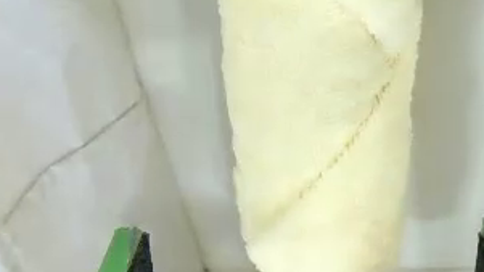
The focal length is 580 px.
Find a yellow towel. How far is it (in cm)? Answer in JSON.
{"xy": [319, 24], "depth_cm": 19.2}
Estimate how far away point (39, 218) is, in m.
0.210
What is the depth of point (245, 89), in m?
0.214
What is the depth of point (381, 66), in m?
0.201
